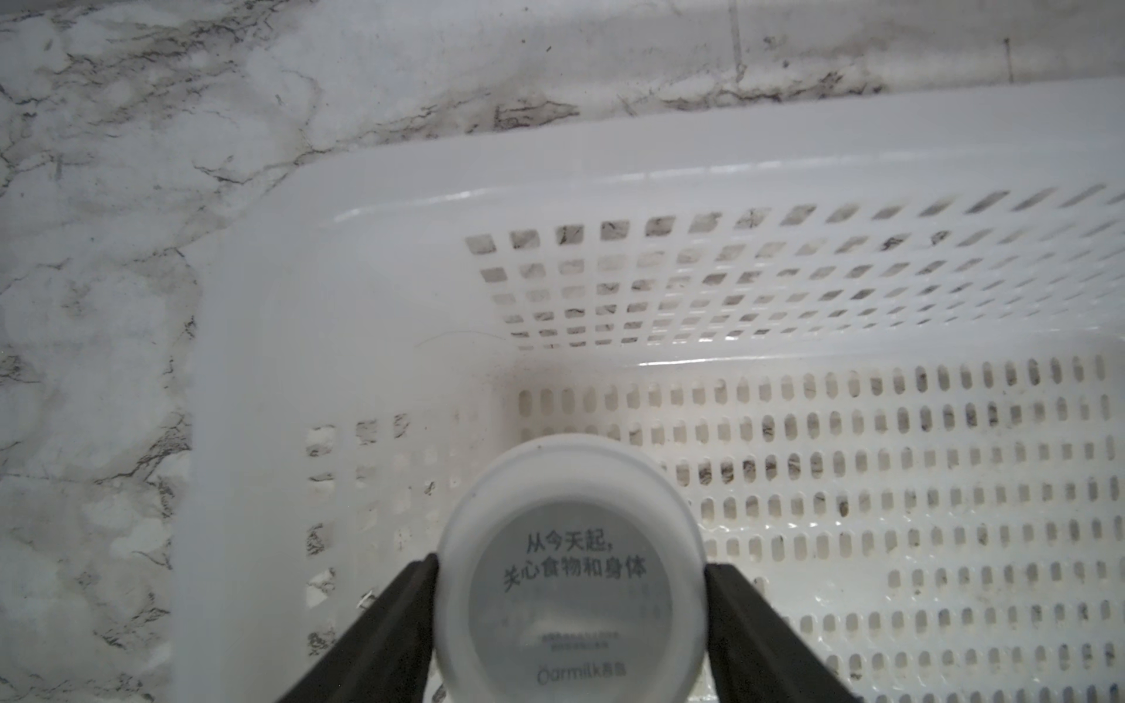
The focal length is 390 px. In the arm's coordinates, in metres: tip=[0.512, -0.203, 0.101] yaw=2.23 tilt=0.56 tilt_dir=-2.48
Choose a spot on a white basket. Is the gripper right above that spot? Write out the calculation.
White basket: pixel (806, 296)
Spot straight below the gripper: (568, 499)
Offset right in the picture ≈ 0.078 m
Offset up in the picture ≈ 0.071 m
Picture right, in the arm's axes = (cos(yaw), sin(yaw)) = (cos(2.23), sin(2.23)) = (-0.612, 0.790)
Picture up, in the arm's axes = (-sin(yaw), cos(yaw)) = (-0.790, -0.612)
Move = offset right × picture right + offset up × picture up = 0.078 × (-0.612, 0.790) + 0.071 × (-0.790, -0.612) = (-0.104, 0.018) m
Target = tip + move = (0.512, -0.203) + (-0.104, 0.018) = (0.408, -0.185) m
Distance to move = √((-0.104)² + 0.018²) = 0.106 m
Lined up (within 0.02 m)? 0.106 ≥ 0.02, so no
